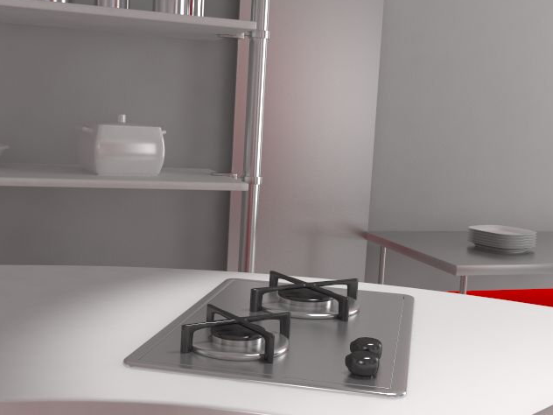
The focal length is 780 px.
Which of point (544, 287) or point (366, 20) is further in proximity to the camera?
point (544, 287)

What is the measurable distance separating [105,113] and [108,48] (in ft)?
0.78

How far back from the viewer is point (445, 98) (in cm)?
334

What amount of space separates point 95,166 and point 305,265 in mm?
1041

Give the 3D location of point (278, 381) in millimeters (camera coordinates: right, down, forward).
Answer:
(2, 177, 791)

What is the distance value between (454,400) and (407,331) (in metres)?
0.23

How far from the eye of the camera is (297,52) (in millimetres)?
3024

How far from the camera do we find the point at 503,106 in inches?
135

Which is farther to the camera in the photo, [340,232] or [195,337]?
[340,232]

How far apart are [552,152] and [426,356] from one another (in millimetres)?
2895

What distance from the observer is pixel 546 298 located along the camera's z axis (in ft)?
13.2

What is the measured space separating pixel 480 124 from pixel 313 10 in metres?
0.94

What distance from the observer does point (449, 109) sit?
3354 millimetres

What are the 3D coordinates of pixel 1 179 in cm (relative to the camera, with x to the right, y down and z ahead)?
(-79, -8, 225)

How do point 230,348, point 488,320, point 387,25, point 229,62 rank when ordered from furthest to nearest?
1. point 387,25
2. point 229,62
3. point 488,320
4. point 230,348

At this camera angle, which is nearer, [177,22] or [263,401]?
[263,401]

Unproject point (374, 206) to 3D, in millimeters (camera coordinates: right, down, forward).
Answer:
(416, -6, 3298)

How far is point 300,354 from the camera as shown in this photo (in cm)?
88

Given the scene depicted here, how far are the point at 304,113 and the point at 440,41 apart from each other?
0.71 m

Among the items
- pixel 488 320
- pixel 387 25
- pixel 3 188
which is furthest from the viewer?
pixel 387 25

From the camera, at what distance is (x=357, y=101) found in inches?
123

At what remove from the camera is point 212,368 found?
820 mm

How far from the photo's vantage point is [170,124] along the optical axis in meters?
2.97
